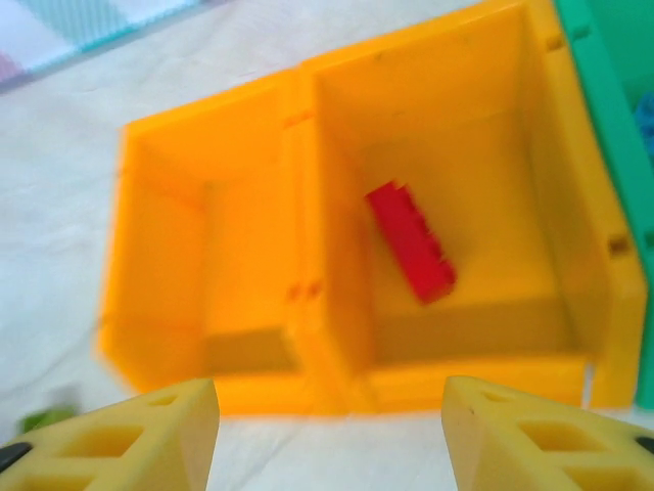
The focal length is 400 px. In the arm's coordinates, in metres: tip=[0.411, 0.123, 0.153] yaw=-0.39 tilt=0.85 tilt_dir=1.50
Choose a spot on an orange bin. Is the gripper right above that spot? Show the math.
Orange bin: pixel (255, 276)
Where the gripper would land: (402, 391)
Error right in the picture ~ -0.102 m
Error up in the picture ~ 0.074 m
Picture right, in the arm's axes = (cos(yaw), sin(yaw)) = (cos(-0.39), sin(-0.39)) = (0.925, -0.380)
Picture up, in the arm's axes = (-sin(yaw), cos(yaw)) = (0.380, 0.925)
Move = error right * picture right + error up * picture up = -0.102 * (0.925, -0.380) + 0.074 * (0.380, 0.925) = (-0.066, 0.107) m
Target = tip + move = (0.411, 0.123) + (-0.066, 0.107) = (0.345, 0.230) m
Distance to move = sqrt((-0.066)**2 + 0.107**2) = 0.126 m
Lined up (within 0.02 m)? 0.126 >= 0.02, so no
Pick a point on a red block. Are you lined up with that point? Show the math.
Red block: pixel (430, 273)
Where the gripper would land: (402, 391)
Error right in the picture ~ 0.017 m
Error up in the picture ~ 0.055 m
Picture right, in the arm's axes = (cos(yaw), sin(yaw)) = (cos(-0.39), sin(-0.39)) = (0.925, -0.380)
Picture up, in the arm's axes = (-sin(yaw), cos(yaw)) = (0.380, 0.925)
Move = error right * picture right + error up * picture up = 0.017 * (0.925, -0.380) + 0.055 * (0.380, 0.925) = (0.037, 0.044) m
Target = tip + move = (0.411, 0.123) + (0.037, 0.044) = (0.448, 0.167) m
Distance to move = sqrt(0.037**2 + 0.044**2) = 0.057 m
Lined up (within 0.02 m)? 0.057 >= 0.02, so no
